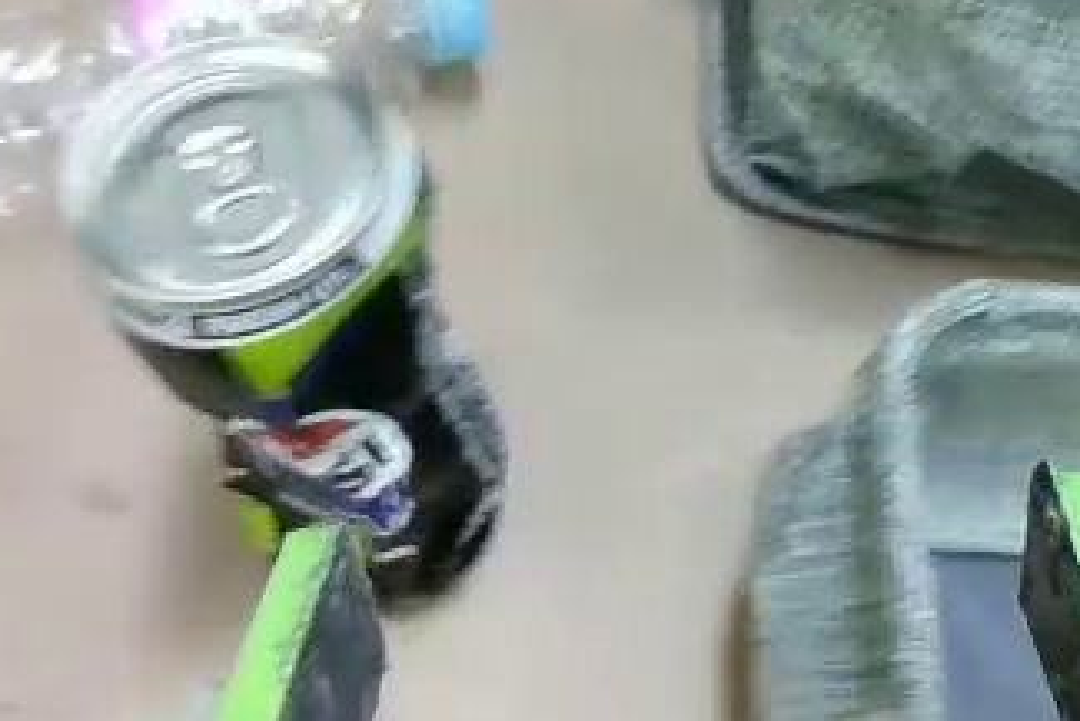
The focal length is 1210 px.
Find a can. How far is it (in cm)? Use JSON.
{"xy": [240, 181], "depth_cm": 17.4}
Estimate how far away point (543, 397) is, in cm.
30.2
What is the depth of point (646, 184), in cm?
33.9
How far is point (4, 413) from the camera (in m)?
0.274
